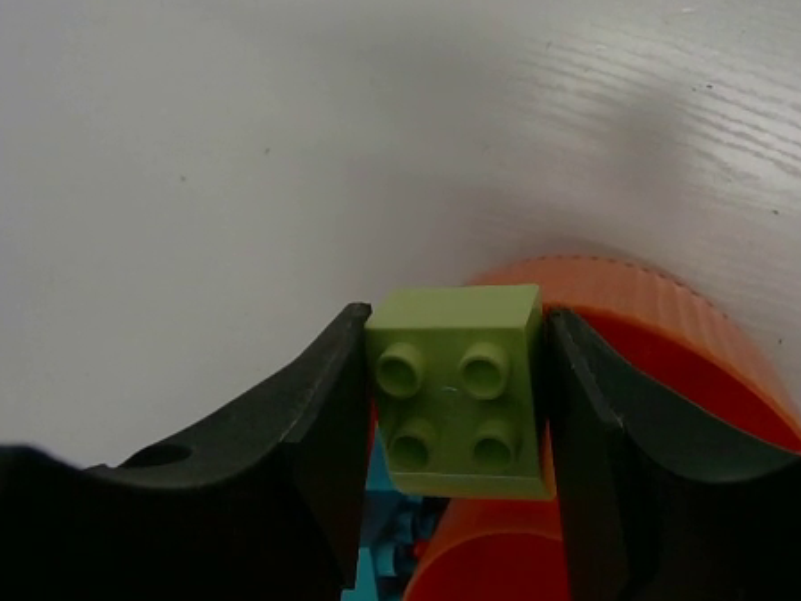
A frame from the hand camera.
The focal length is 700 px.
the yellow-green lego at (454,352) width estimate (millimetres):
28
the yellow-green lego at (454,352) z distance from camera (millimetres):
123
